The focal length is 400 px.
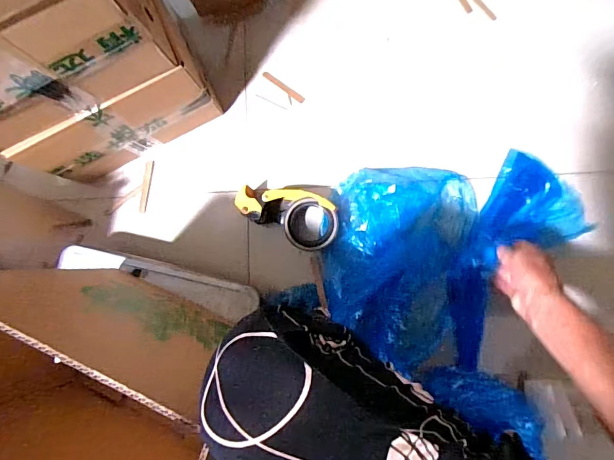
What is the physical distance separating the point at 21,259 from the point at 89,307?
43.3cm

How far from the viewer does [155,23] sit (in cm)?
50.7

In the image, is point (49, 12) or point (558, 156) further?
point (558, 156)

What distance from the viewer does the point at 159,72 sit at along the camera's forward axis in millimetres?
523

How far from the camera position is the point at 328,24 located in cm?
71.1

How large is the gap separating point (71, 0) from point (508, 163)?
626 mm

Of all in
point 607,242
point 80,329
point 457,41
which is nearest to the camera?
point 80,329

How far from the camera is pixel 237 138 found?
721 mm

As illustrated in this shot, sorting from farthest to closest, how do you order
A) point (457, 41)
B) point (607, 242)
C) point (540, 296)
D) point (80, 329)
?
point (457, 41) → point (607, 242) → point (540, 296) → point (80, 329)

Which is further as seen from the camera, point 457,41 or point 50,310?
point 457,41

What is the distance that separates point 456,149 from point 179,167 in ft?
1.607

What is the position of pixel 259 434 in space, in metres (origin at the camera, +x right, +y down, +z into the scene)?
(-0.027, 0.119, 0.234)

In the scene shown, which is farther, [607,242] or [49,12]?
[607,242]

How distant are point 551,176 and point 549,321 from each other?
29.4 centimetres

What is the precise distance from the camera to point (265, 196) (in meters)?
0.639

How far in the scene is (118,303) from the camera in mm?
463

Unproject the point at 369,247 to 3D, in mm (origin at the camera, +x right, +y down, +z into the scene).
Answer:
(101, 28, 651)

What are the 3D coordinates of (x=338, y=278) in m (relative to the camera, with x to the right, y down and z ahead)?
(0.050, 0.079, 0.648)

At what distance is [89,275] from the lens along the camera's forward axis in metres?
0.538

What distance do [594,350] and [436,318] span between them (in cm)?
26.2

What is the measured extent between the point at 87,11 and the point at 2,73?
13.1 centimetres

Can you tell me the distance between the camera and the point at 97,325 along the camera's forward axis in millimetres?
398

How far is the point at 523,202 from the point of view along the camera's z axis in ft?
2.089
